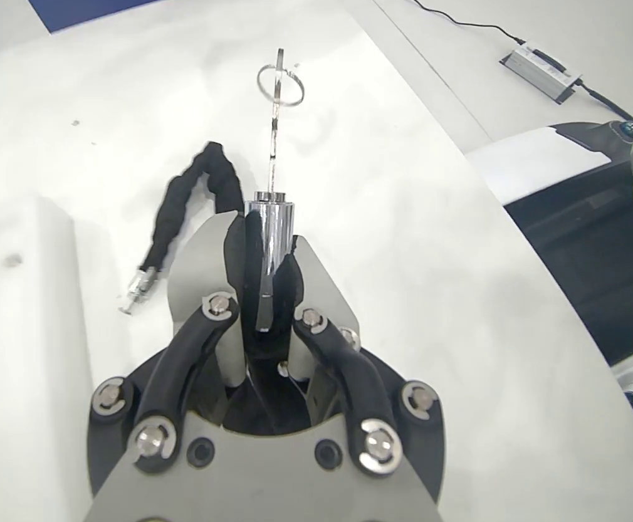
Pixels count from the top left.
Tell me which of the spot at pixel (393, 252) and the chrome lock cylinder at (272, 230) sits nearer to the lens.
The chrome lock cylinder at (272, 230)

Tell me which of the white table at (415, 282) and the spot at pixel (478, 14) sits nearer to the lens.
The white table at (415, 282)

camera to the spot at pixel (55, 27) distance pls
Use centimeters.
36.8 centimeters

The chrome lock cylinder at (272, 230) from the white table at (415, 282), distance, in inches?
6.5 inches

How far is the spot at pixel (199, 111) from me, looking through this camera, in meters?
0.295 meters

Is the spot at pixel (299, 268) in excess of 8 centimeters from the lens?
Yes

